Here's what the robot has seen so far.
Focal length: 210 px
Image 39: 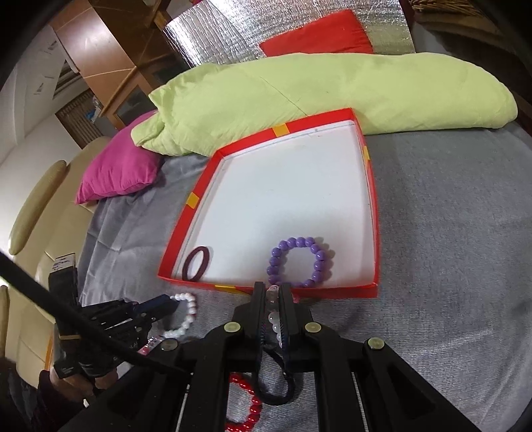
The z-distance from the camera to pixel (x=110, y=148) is 49 cm.
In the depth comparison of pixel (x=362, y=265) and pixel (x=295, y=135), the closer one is pixel (x=362, y=265).
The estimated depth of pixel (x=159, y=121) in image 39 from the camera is 39 cm.
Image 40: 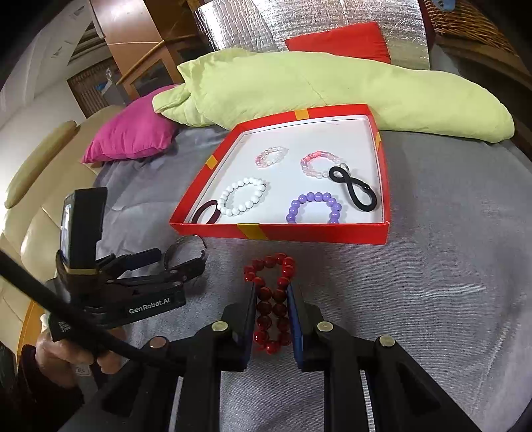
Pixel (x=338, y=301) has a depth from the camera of 15 cm.
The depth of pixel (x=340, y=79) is 27 cm.
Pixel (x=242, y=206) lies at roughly 25 cm from the camera.
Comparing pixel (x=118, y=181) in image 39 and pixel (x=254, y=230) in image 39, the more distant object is pixel (x=118, y=181) in image 39.
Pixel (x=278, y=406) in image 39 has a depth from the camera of 12 cm.
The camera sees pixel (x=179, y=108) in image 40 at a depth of 41 cm.
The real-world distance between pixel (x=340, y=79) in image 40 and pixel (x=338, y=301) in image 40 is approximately 35 cm.
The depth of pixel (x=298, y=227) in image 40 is 18 cm.
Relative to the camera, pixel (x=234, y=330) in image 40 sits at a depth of 8 cm.
